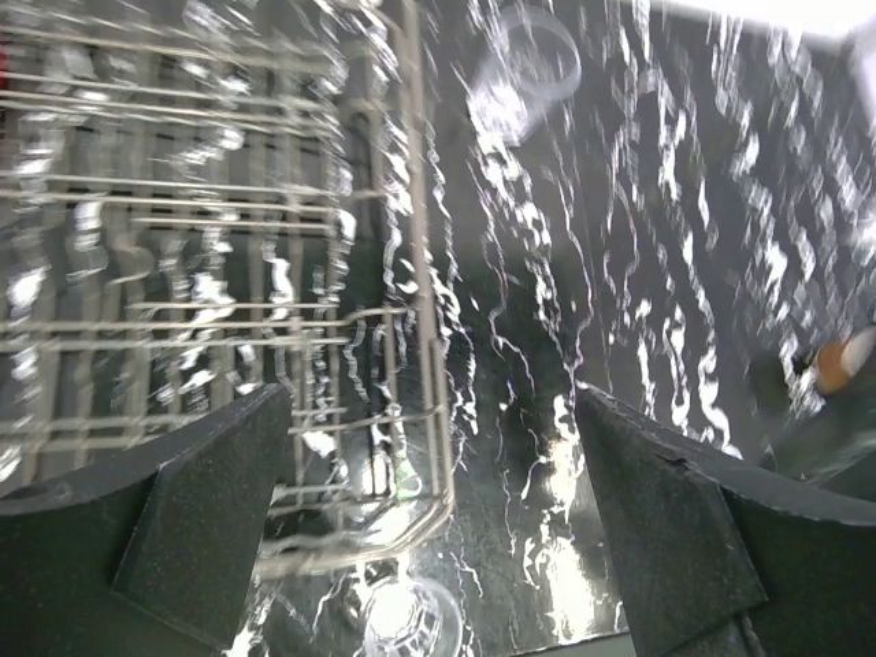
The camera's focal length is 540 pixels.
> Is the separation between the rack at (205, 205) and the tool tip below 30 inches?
Yes.
